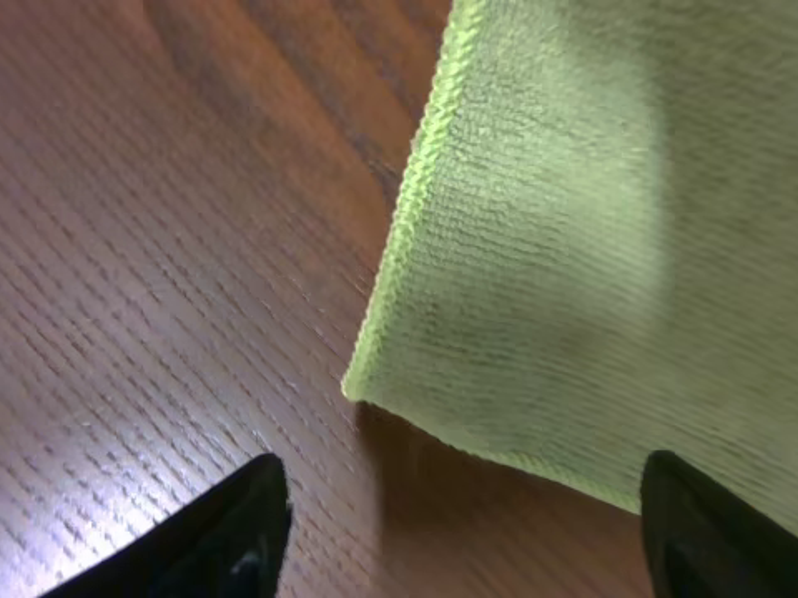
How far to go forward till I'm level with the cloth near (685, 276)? 43 mm from the fingertips.
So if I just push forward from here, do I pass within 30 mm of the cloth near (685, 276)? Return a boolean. False
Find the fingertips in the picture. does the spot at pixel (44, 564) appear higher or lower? In the picture, the spot at pixel (44, 564) appears lower than the fingertips.
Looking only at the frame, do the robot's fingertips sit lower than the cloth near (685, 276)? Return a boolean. True.
